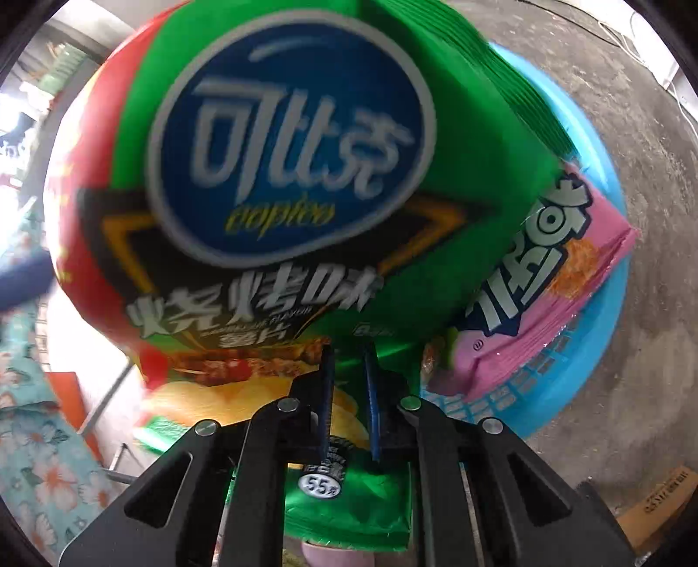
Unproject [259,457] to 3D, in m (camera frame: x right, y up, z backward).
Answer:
(-0.020, -0.040, -0.052)

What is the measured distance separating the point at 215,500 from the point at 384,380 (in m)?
0.07

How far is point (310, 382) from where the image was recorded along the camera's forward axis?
0.09 m

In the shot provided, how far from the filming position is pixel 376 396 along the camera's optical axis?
0.08 m

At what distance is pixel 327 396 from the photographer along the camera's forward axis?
0.08m

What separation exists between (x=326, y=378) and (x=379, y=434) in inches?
1.11

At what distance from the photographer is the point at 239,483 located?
4.3 cm

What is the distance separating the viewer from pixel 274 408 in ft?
0.23

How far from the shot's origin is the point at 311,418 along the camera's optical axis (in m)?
0.07

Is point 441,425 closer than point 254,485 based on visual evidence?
No

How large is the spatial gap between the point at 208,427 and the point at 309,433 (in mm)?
29

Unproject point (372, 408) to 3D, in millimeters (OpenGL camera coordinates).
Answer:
(8, -37, -77)

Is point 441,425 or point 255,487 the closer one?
point 255,487

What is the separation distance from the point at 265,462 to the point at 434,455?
4.0cm

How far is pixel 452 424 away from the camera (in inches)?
2.53

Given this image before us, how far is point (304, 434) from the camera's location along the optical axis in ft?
0.22
